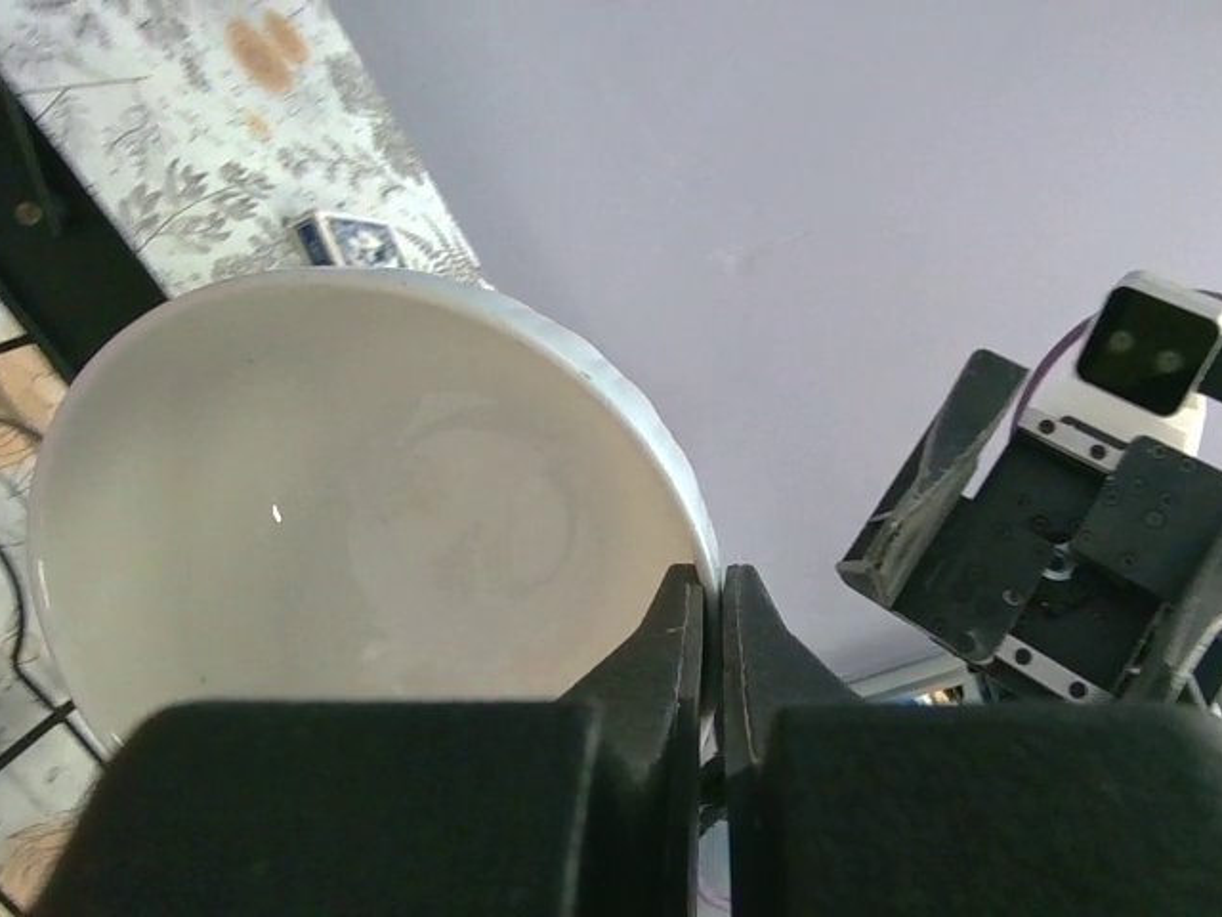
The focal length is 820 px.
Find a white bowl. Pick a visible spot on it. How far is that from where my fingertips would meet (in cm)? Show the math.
Where the fingertips would meet: pixel (719, 571), depth ≈ 14.9 cm
White bowl: pixel (371, 505), depth ≈ 18.7 cm
Ahead = object depth − fingertip depth = 18.7 − 14.9 = 3.8 cm
Right of the fingertips ≈ -8.0 cm
Down from the fingertips ≈ -1.0 cm
Distance = √(ahead² + right² + down²) = √(3.8² + (-8.0)² + (-1.0)²) = 8.9 cm
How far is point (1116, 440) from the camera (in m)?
0.302
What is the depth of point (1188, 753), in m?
0.033
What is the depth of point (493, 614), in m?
0.193
